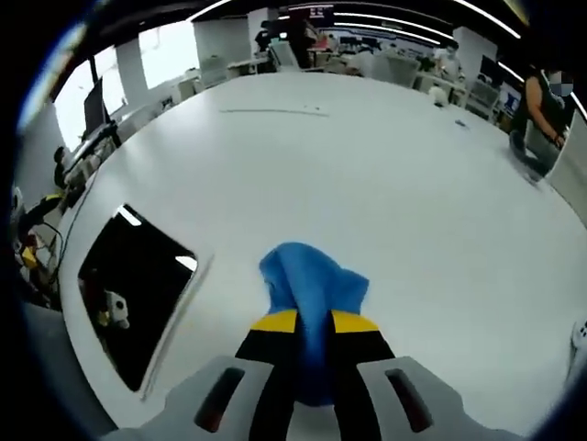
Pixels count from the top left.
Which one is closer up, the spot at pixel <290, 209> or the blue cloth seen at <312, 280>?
blue cloth seen at <312, 280>

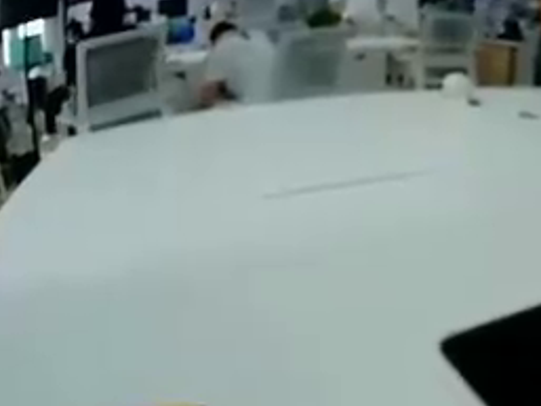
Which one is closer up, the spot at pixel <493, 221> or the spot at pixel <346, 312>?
spot at pixel <346, 312>

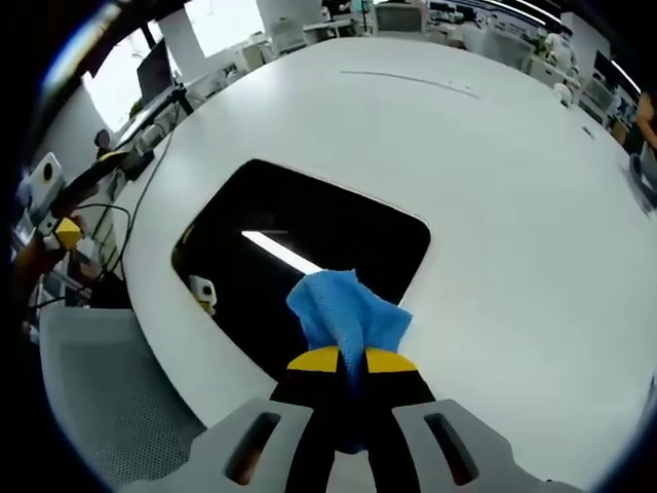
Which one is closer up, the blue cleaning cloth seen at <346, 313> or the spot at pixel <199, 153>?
blue cleaning cloth seen at <346, 313>

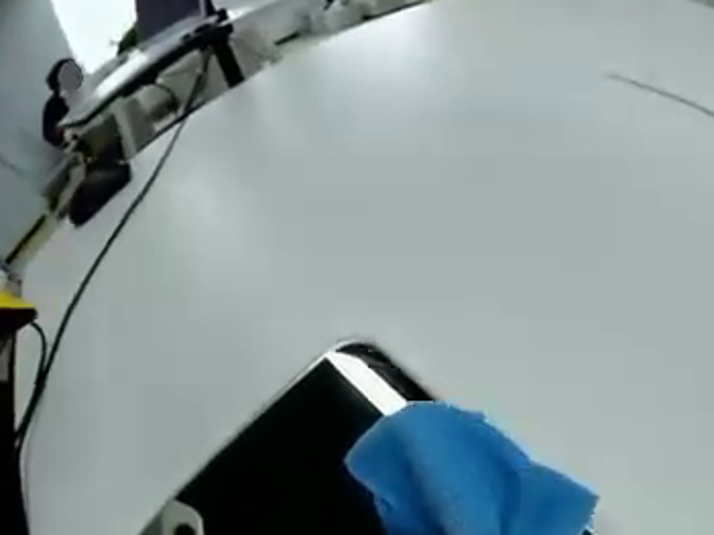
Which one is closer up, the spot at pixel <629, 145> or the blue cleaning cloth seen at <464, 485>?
blue cleaning cloth seen at <464, 485>

